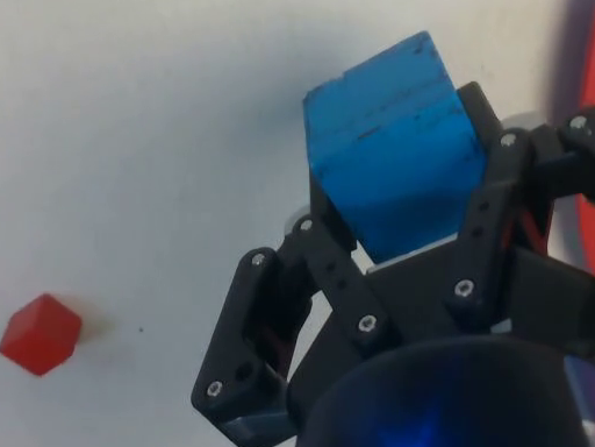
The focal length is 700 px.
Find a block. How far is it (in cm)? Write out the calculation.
Position in the image: (41, 335)
Endpoints: (13, 316), (71, 353)
Apparent size = √((71 − 13)² + (353 − 316)²) = 69 px
Real size ≈ 4.1 cm
Distance from the camera = focal length × real size ÷ apparent size = 700 × 4.1 ÷ 69 = 41.6 cm
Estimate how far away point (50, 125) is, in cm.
34.0
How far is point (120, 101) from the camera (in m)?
0.335
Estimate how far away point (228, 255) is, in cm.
39.3
